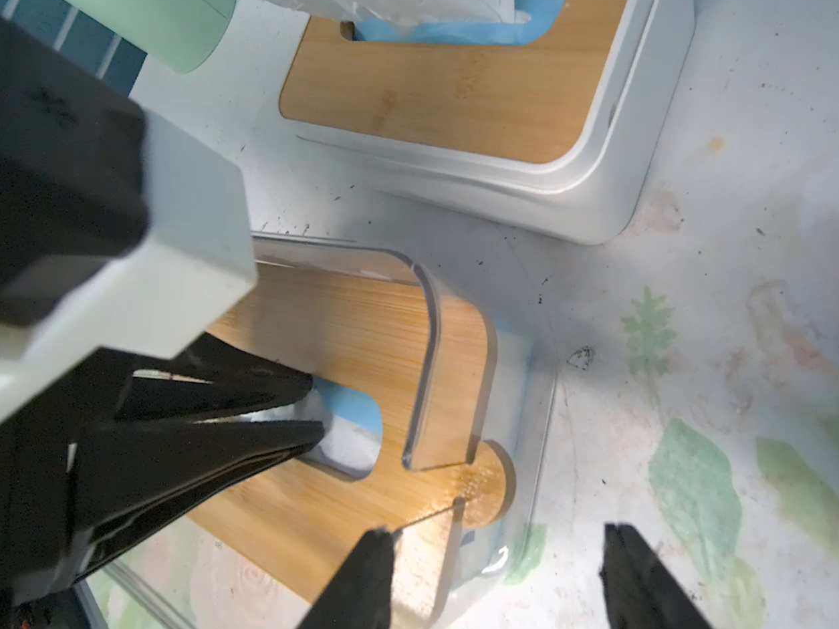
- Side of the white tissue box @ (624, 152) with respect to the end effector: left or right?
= right
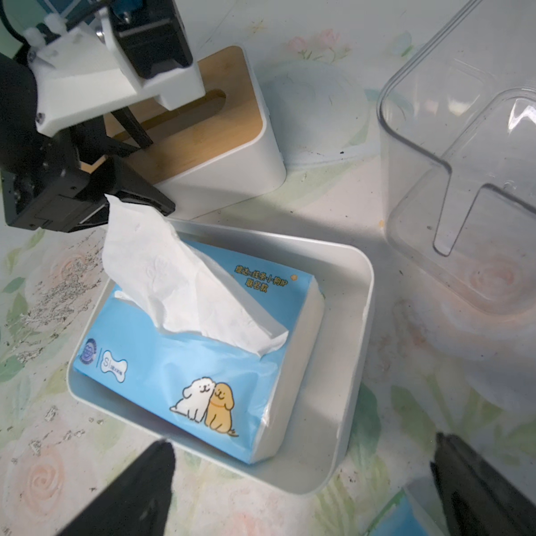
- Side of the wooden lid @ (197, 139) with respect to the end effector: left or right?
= left
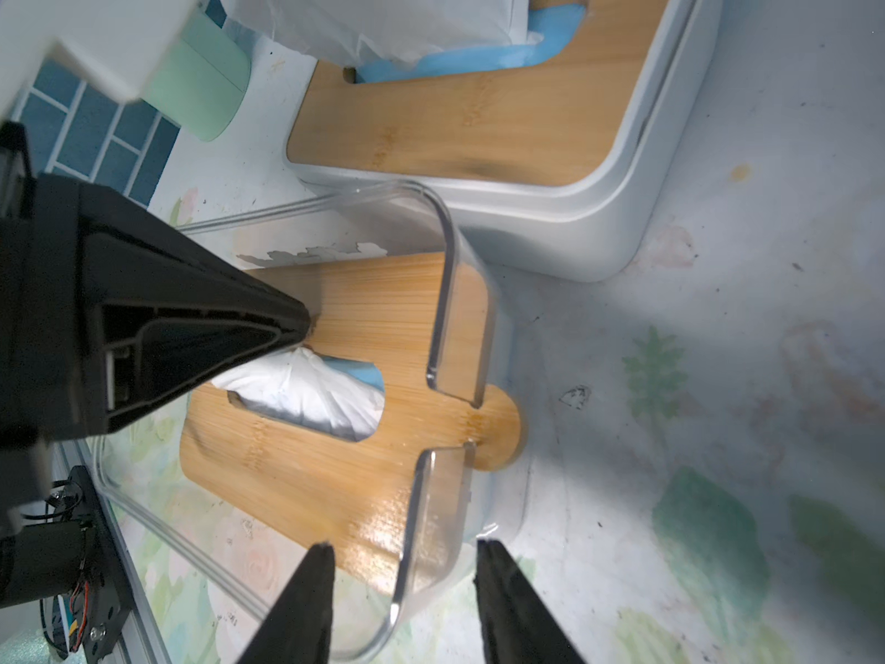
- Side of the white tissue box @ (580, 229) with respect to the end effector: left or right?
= right
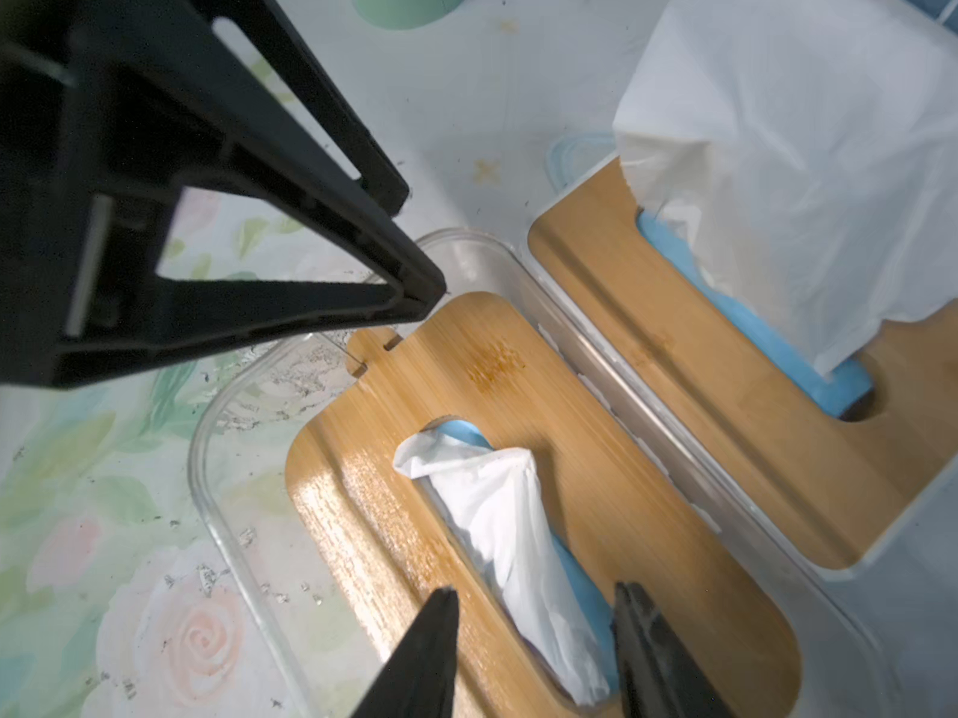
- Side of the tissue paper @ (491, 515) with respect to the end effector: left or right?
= left
